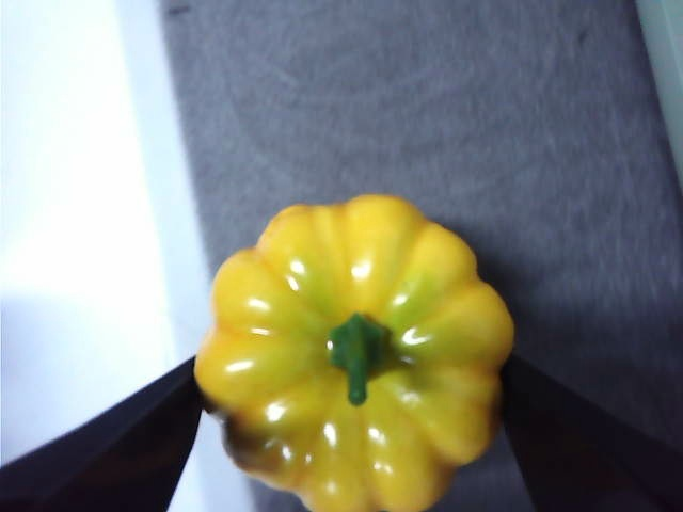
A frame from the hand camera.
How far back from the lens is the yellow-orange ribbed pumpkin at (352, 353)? 9.9 cm
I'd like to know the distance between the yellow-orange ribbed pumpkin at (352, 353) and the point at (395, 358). 1.4 cm
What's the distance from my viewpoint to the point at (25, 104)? 18.7 cm
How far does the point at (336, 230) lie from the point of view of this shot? 11.4 cm
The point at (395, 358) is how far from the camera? 10.8 cm
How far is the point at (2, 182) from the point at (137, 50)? 7.4 cm
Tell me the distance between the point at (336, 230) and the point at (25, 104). 15.3 cm
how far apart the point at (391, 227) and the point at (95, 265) 12.4 cm
